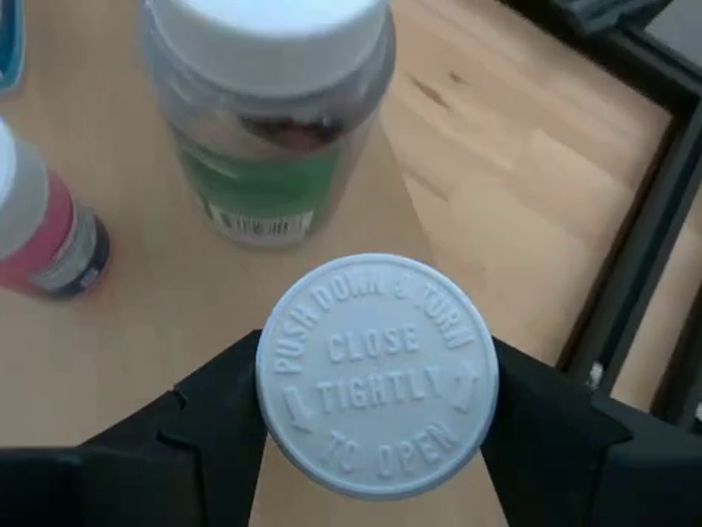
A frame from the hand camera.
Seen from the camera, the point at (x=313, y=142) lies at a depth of 10.8 centimetres.
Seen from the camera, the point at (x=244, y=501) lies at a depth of 8.1 centimetres.
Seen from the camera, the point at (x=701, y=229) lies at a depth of 28.3 centimetres.
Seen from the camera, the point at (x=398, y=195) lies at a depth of 20.8 centimetres.
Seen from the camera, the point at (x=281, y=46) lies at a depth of 8.3 centimetres.
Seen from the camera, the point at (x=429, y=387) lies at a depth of 8.6 centimetres.
